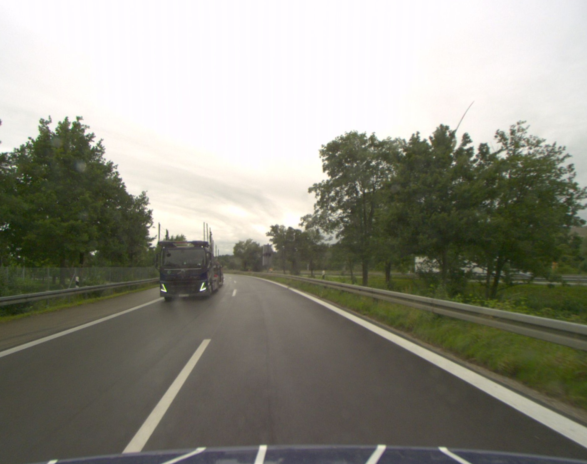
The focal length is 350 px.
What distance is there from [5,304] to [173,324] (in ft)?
22.0

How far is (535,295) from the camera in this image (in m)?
34.4

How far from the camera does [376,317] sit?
10.2 metres

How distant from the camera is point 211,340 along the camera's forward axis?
7.82 m

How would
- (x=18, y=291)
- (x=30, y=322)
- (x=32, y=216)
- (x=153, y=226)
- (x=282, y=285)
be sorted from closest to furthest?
(x=30, y=322), (x=18, y=291), (x=32, y=216), (x=282, y=285), (x=153, y=226)

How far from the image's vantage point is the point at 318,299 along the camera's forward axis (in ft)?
56.6

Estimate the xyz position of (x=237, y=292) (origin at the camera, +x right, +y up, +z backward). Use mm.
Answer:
(-3806, -4046, -22827)

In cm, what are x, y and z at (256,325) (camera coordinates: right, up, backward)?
(-111, -275, -991)

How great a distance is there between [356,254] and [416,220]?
14005 mm

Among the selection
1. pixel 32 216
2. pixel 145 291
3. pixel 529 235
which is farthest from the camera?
pixel 145 291

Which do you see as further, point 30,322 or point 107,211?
point 107,211

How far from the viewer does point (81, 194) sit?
950 inches

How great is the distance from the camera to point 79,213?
23096 mm

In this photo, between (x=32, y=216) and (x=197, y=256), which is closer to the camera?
(x=197, y=256)

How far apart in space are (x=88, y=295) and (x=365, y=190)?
1999 cm

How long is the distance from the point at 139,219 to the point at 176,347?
104 ft

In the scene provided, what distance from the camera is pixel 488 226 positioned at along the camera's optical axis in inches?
692

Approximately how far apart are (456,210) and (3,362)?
17.0 metres

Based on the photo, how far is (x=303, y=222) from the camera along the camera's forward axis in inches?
1177

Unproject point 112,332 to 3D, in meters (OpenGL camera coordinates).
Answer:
(-4.99, -2.76, -8.98)

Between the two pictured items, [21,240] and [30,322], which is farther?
[21,240]

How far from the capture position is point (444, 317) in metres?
7.50

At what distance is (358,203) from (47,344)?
2283 cm
